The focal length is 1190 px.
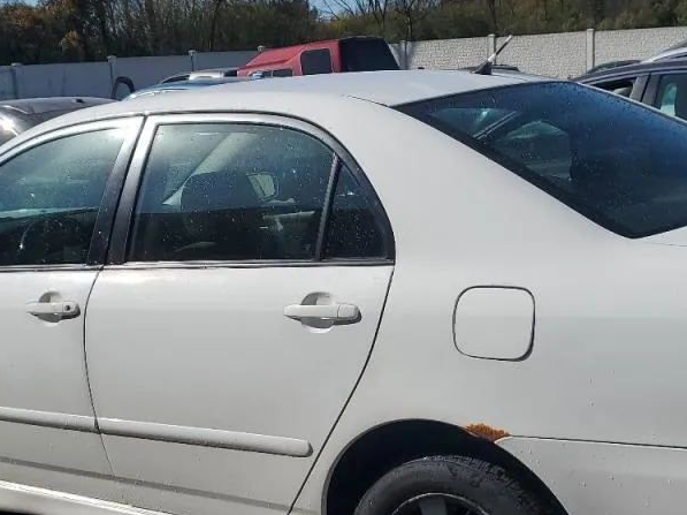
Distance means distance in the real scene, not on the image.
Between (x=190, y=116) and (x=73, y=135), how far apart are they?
543 millimetres

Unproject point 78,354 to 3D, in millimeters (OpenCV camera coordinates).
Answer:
(-843, 309, 3792)

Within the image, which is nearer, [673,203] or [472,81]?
[673,203]

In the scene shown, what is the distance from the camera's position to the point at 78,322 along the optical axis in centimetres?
379

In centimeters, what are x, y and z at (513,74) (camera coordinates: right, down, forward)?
(61, -65, 434)

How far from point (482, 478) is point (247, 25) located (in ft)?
167

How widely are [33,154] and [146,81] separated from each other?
39985mm

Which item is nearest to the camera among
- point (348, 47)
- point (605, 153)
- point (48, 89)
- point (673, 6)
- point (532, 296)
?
point (532, 296)

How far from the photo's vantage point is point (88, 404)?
380 centimetres

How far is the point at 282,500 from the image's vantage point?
339 cm

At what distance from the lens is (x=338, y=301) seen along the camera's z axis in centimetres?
320

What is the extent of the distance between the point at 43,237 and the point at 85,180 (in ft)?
0.83

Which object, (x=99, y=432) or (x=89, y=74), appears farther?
(x=89, y=74)

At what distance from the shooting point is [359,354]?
10.3 feet

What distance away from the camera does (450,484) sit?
3.01 meters

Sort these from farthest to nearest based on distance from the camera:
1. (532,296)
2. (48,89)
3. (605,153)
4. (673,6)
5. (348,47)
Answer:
(673,6) → (48,89) → (348,47) → (605,153) → (532,296)

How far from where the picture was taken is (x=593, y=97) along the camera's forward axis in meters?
4.01

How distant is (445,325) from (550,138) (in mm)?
782

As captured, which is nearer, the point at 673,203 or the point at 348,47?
the point at 673,203

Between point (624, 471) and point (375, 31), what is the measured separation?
170ft

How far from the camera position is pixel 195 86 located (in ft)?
13.7

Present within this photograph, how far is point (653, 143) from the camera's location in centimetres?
368

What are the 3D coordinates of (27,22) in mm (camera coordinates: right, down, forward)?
(-12662, -9324, 48930)
